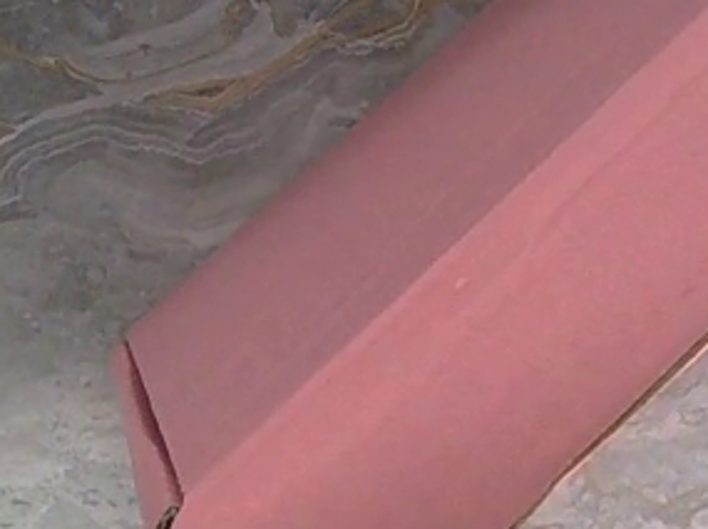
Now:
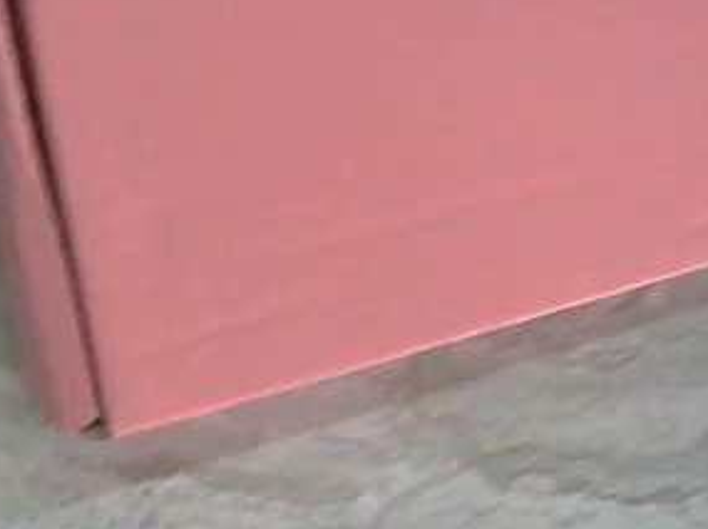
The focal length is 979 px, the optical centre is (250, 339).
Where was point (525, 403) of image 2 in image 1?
[684, 459]
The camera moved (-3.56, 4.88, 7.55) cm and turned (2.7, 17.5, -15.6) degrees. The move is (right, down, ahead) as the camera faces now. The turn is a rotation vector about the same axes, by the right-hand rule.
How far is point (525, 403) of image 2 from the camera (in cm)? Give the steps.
Same point in image 1: (684, 459)
Lens distortion: small
With the camera's turn undone = (684, 459) rotated by (-2.7, -17.5, 15.6) degrees = (316, 561)
Parallax in x = 316 − 525 = -209 px
Pixels from centre = 316 − 250 = 66 px
Depth = (focal length × move right − pixels from centre × move ahead) / parallax = (979 × (-3.56) − 66 × 7.55) / (-209) = (-3485.24 − 498.3) / (-209) = -3983.54 / (-209) = 19.1 cm
